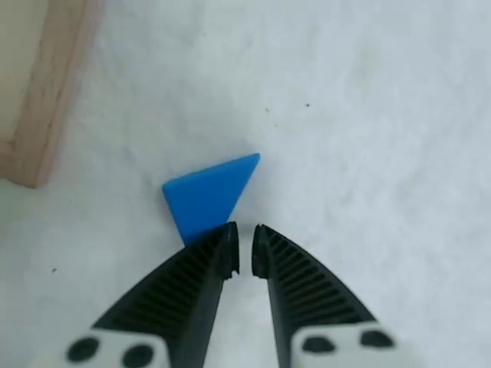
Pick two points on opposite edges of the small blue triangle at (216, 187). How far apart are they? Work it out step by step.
Actual span ≈ 1.8 cm
Endpoints: (208, 168), (229, 217)
Span in pixels = √((229 - 208)² + (217 - 168)²) = 53 px
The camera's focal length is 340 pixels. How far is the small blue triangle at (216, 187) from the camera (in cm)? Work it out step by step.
Depth = focal length · actual span / span in pixels = 340 · 1.8 / 53 = 11.5 cm
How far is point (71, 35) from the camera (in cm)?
10.6
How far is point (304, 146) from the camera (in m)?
0.12
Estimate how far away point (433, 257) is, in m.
0.13
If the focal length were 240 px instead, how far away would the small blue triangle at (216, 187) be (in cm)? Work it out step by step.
Depth = focal length · actual span / span in pixels = 240 · 1.8 / 53 = 8.2 cm
